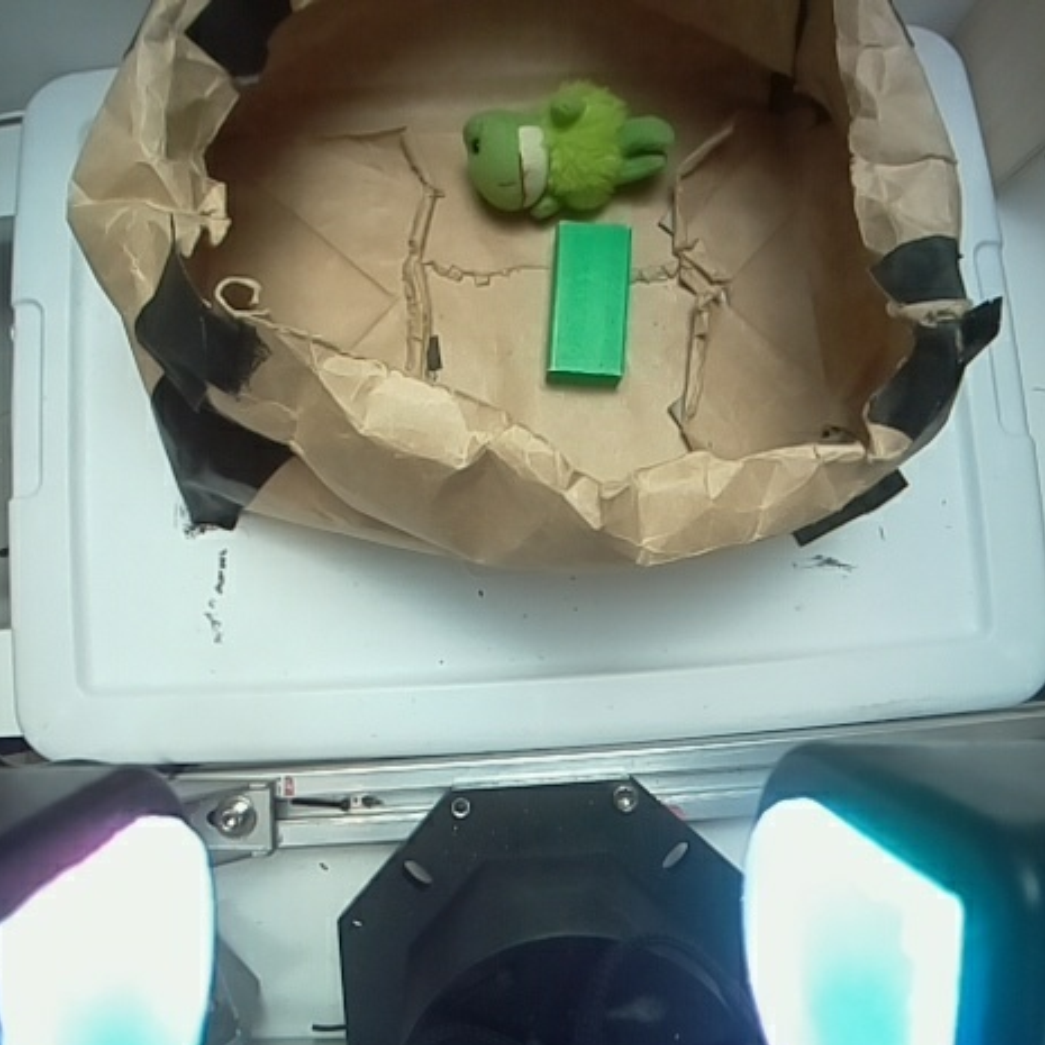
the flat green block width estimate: 0.03 meters
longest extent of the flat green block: 0.06 meters
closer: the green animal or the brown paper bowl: The brown paper bowl
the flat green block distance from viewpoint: 0.28 meters
